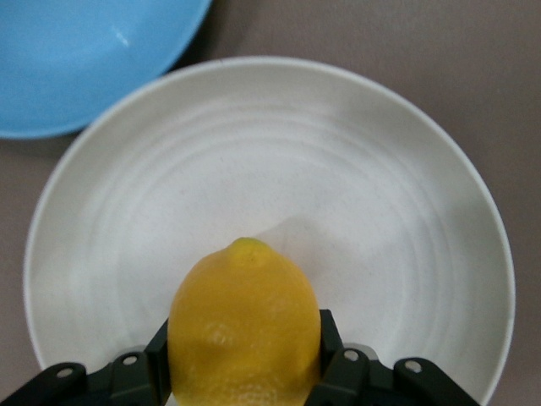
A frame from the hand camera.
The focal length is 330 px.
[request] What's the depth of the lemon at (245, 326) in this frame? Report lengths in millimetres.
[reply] About 111 millimetres.
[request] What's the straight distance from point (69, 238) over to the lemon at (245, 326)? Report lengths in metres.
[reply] About 0.100 metres.
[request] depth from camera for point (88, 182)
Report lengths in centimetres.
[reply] About 14.6 centimetres.
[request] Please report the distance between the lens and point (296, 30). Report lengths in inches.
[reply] About 6.4 inches.
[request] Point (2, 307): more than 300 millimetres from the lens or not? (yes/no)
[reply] No.
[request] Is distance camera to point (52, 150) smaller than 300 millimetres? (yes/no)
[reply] Yes.
